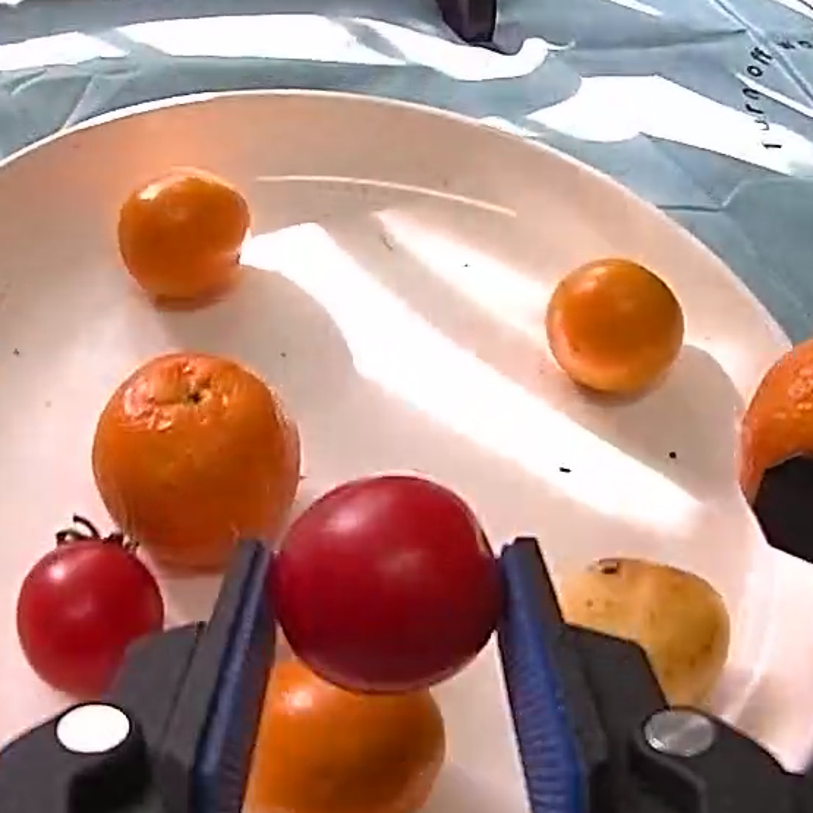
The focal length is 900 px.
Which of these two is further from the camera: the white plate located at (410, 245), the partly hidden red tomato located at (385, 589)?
white plate
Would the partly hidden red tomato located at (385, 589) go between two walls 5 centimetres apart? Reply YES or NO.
YES
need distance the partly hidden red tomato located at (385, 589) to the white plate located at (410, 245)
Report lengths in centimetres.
19.1
